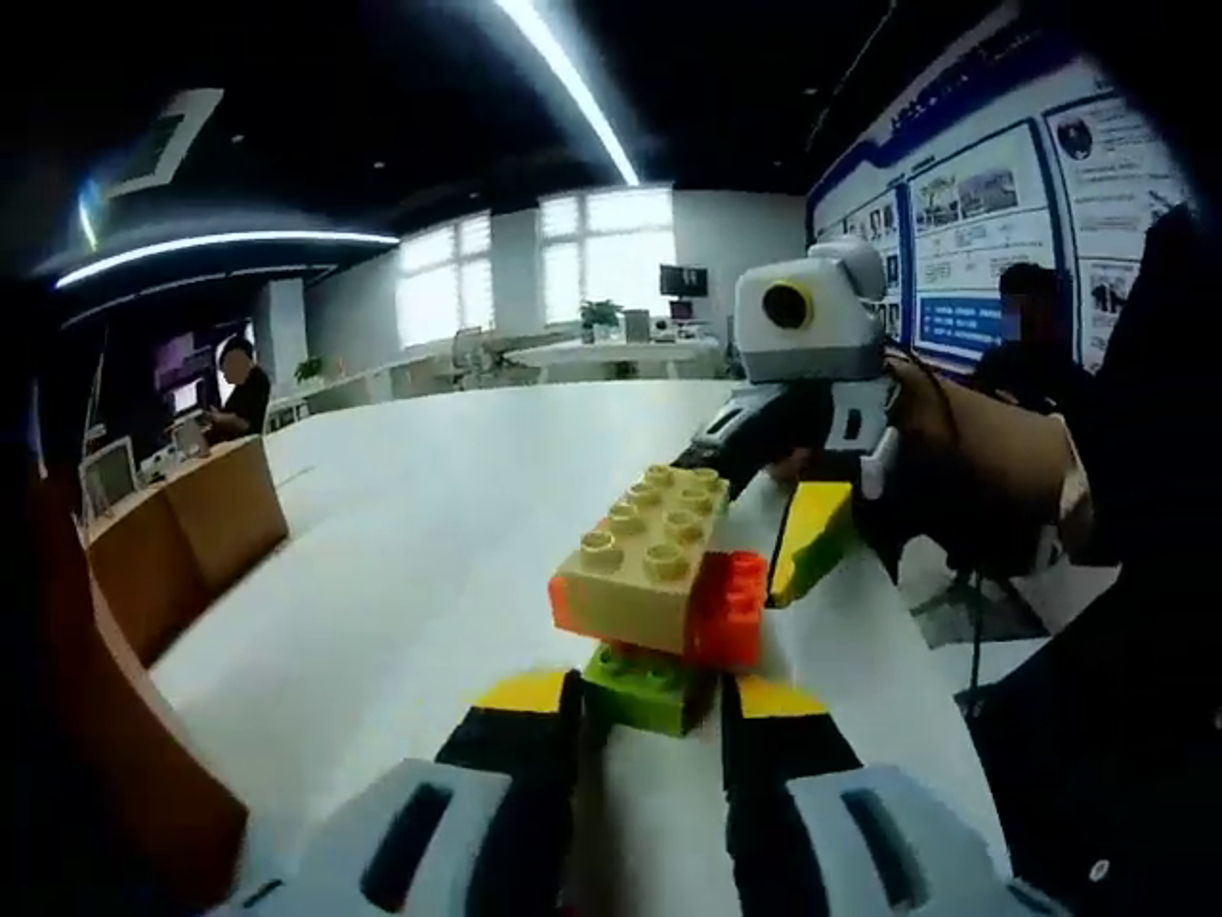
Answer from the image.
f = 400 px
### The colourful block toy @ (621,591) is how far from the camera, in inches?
About 3.4 inches.

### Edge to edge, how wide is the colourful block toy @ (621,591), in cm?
About 2.8 centimetres.

